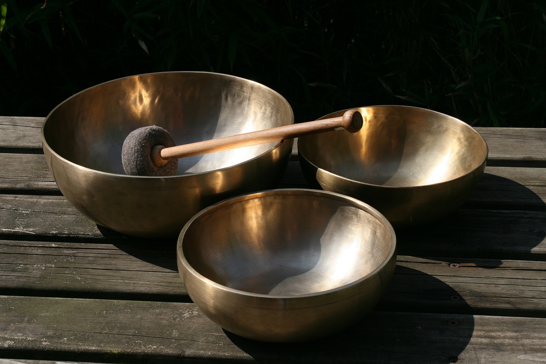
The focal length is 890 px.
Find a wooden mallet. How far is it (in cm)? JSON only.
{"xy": [166, 154], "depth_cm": 98.8}
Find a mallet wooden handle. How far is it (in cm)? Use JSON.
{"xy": [257, 138], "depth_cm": 95.3}
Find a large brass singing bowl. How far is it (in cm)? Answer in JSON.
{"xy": [188, 122], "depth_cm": 116.4}
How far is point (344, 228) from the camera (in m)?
0.913
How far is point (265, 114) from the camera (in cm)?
111.7
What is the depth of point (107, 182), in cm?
88.7
